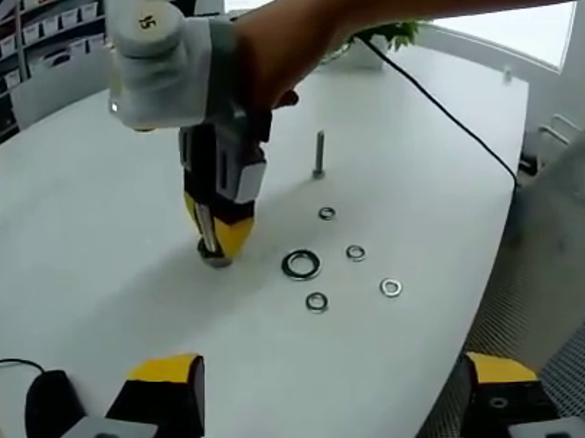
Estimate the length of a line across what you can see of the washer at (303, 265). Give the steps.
Real size: about 3.5 cm
Edge pixels: (281, 265), (320, 265)
Size in the image = 320 - 281 = 39 px
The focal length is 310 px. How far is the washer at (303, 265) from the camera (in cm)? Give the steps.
Distance from the camera = focal length * real size / size in the image = 310 * 3.5 / 39 = 27.8 cm
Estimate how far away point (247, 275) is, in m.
0.26
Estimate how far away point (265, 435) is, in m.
0.16
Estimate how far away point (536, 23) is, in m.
1.67
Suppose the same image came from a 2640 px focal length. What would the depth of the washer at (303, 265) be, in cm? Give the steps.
Distance from the camera = focal length * real size / size in the image = 2640 * 3.5 / 39 = 236.9 cm
